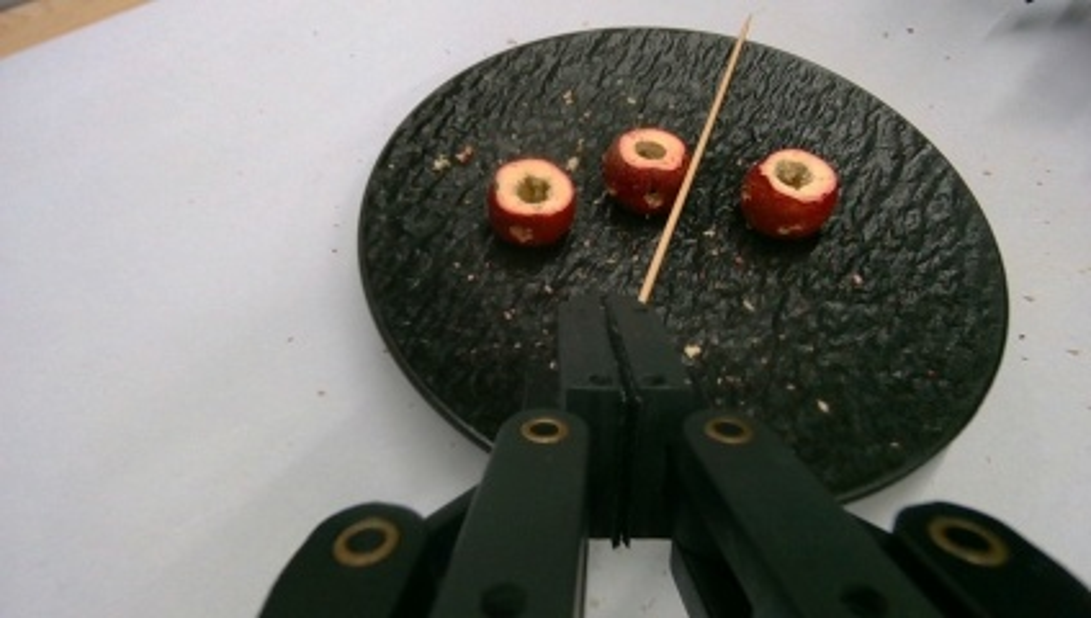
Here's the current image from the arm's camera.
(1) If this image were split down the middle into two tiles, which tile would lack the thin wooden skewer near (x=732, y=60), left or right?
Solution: Left
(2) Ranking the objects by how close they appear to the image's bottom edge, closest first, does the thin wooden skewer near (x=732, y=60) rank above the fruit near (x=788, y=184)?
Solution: No
